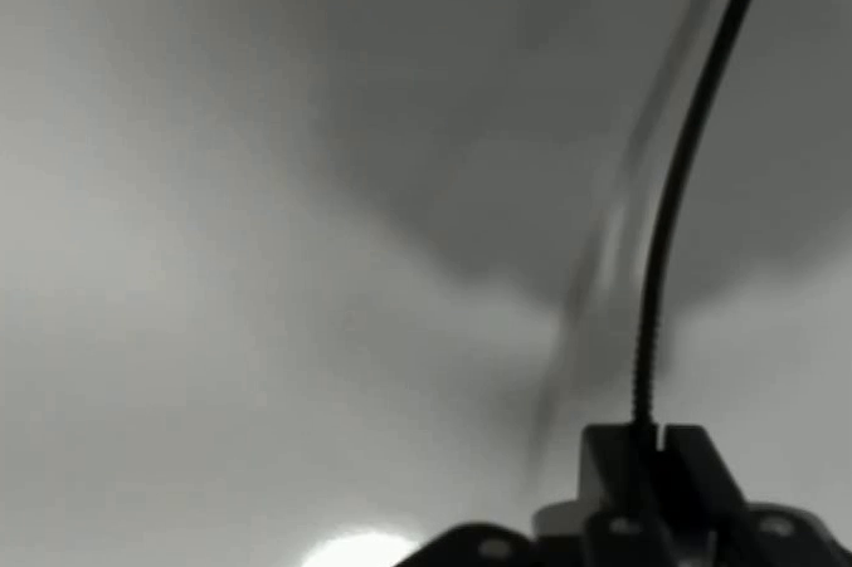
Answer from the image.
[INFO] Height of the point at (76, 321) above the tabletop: 0.0 cm
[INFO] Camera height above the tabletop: 19.2 cm
